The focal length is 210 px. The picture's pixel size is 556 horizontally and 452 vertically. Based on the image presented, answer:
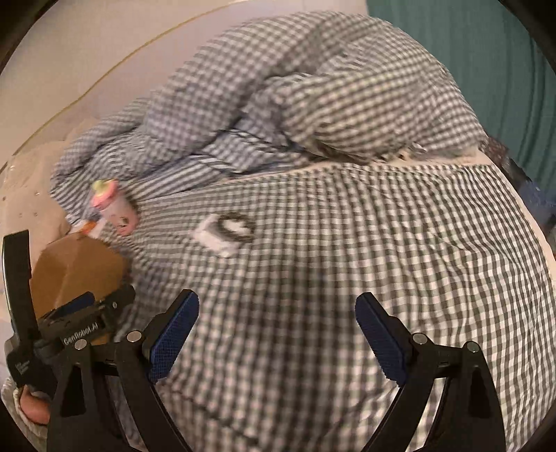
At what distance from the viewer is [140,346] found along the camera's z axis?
0.064 meters

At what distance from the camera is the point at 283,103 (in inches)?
12.96

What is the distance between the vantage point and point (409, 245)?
0.869 feet

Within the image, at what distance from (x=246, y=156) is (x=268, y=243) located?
0.204 m

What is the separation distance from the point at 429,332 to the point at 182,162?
582 millimetres

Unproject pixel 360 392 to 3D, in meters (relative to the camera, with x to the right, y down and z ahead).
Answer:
(0.091, 0.175, 0.175)

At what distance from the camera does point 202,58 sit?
283mm

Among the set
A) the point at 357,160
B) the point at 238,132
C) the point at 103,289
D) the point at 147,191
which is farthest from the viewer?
the point at 147,191

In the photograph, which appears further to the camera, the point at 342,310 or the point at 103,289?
the point at 103,289

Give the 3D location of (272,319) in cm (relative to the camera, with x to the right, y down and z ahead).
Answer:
(-0.8, 11.0, 25.9)

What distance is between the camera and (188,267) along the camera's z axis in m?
0.343

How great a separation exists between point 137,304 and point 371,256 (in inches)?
15.71

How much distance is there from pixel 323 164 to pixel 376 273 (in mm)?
275

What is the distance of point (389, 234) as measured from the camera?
0.933 ft

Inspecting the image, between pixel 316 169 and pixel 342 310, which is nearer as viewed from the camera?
pixel 342 310

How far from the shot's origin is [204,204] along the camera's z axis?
44.1 cm

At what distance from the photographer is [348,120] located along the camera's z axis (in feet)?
1.022
